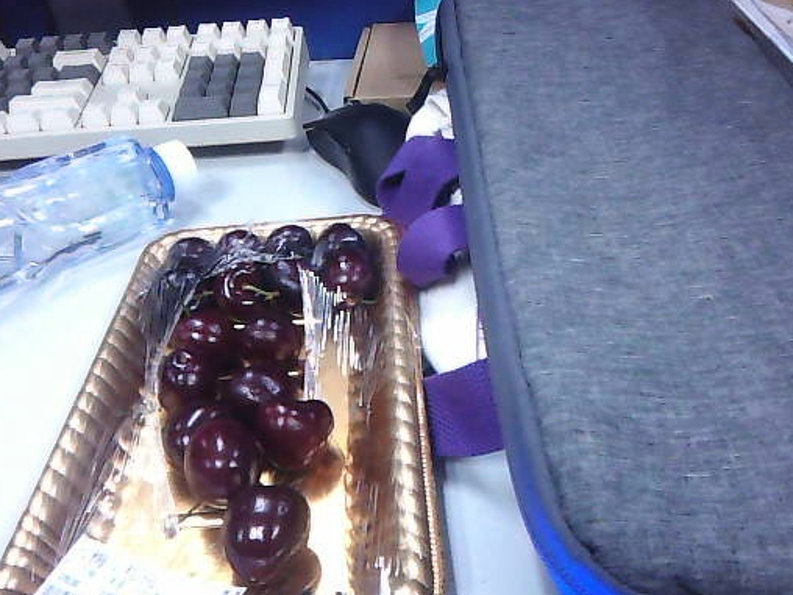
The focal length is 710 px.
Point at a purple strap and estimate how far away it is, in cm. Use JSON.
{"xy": [456, 409], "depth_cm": 26.7}
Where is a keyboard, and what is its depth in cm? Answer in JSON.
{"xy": [83, 75], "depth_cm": 51.9}
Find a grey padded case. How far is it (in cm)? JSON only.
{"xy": [667, 278], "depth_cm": 24.3}
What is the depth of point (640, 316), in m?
0.230
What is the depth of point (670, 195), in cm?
27.8
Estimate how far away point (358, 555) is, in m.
0.247
